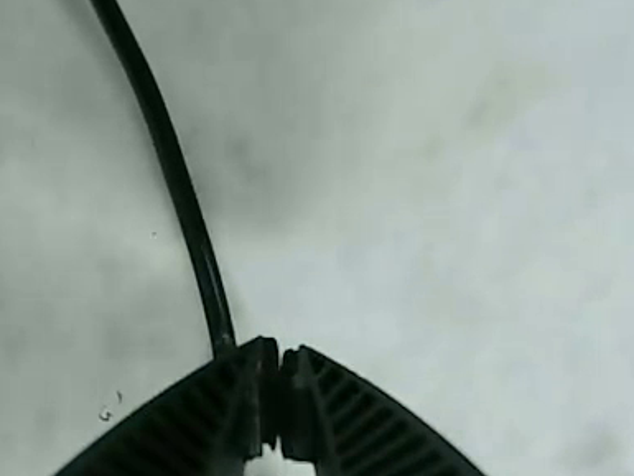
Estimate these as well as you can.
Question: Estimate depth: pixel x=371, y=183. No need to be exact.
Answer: 145 mm.

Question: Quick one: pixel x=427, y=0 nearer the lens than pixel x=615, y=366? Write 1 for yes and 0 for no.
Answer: 1

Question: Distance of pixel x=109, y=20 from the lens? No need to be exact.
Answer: 133 mm.

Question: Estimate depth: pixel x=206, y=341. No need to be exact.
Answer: 161 mm.

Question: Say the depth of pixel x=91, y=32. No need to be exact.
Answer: 134 mm.

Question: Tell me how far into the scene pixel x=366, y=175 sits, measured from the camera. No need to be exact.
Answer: 145 mm.

